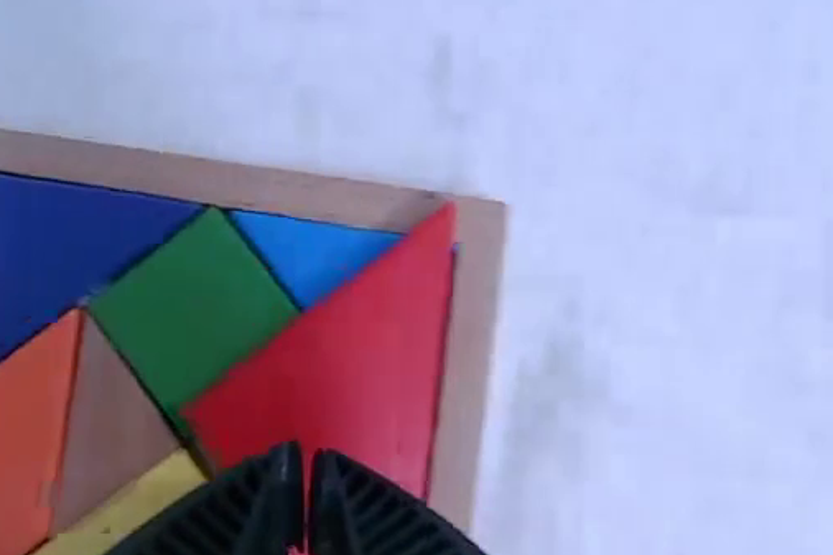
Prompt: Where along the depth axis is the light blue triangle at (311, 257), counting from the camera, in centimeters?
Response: Estimated at 15.3 centimeters.

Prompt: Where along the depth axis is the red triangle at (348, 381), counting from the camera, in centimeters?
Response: The depth is 15.0 centimeters.

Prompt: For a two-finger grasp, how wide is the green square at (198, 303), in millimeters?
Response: I'd say 34 millimeters.

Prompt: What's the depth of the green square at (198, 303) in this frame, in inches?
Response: I'd estimate 6.0 inches.

